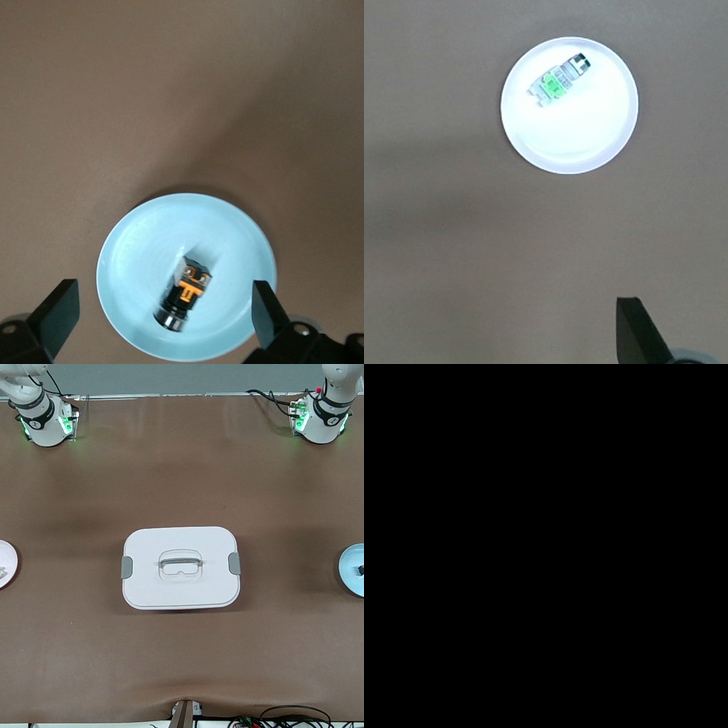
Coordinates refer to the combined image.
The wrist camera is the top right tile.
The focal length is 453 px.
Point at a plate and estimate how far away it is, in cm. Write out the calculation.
Location: (575, 136)
Endpoints: (500, 106), (638, 106)
Size in the image = 638 - 500 = 138 px
Real size ≈ 18.6 cm
Depth = focal length · real size / size in the image = 453 · 18.6 / 138 = 61.1 cm
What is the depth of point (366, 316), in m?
0.677
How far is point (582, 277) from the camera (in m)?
0.664
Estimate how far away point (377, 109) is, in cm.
62.5
